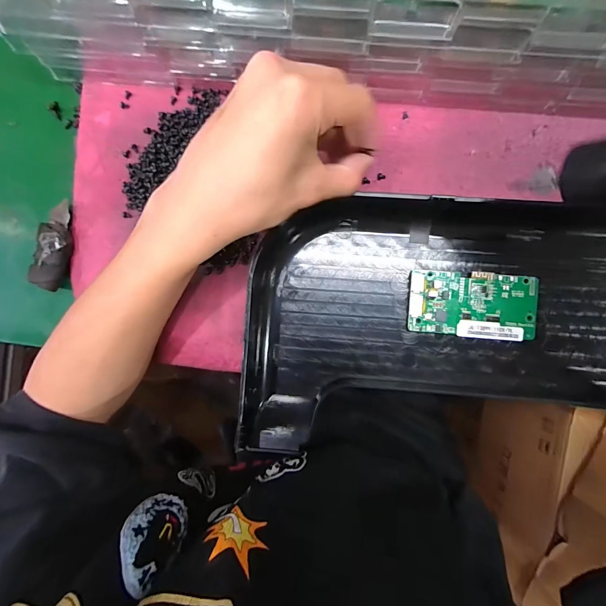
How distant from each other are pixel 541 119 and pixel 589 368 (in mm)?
198

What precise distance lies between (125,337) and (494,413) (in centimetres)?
75.2

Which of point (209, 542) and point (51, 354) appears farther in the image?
point (209, 542)

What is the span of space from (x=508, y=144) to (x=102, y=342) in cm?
33.1

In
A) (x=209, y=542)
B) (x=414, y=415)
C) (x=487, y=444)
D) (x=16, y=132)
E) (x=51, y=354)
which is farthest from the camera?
(x=487, y=444)

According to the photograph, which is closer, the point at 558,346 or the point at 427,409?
the point at 558,346

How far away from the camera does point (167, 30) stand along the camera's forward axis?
23.9cm

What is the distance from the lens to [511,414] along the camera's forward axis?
26.54 inches

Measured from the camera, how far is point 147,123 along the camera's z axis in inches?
11.06

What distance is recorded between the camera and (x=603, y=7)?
0.721 feet

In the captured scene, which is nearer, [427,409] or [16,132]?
[16,132]

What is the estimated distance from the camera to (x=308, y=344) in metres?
0.276

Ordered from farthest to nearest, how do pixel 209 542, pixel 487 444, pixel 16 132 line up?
1. pixel 487 444
2. pixel 16 132
3. pixel 209 542

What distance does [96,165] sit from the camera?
0.285m

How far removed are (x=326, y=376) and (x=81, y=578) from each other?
0.199 metres

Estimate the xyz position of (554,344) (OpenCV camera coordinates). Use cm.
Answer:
(19.5, 3.2, 26.9)

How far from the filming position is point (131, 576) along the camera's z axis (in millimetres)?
224

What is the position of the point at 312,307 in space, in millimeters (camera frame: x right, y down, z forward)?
(8, 4, 275)

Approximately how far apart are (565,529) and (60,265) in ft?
2.320

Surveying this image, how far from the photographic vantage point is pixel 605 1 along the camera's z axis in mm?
220

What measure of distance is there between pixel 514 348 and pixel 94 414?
1.060ft

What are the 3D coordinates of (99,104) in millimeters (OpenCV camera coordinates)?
(-167, -162, 284)

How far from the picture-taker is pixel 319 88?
159 millimetres
